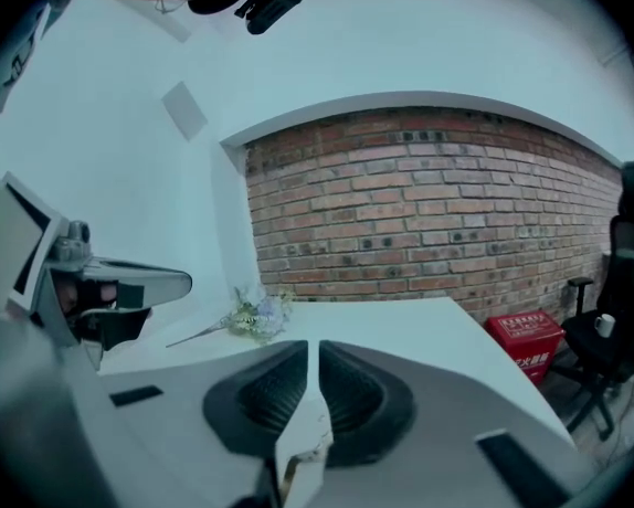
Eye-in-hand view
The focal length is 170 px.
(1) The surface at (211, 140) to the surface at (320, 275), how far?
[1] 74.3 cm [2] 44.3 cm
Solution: [1]
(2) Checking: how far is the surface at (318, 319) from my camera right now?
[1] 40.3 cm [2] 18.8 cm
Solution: [1]
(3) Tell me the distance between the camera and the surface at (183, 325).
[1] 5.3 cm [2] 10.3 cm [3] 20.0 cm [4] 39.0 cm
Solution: [4]
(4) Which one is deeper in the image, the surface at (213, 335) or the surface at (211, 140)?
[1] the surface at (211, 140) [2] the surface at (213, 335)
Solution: [1]
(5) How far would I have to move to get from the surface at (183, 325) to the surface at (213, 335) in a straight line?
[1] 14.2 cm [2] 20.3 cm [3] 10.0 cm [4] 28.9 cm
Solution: [1]
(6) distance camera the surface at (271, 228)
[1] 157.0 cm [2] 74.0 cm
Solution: [2]
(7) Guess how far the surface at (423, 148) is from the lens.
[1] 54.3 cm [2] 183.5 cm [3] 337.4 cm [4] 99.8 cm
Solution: [1]
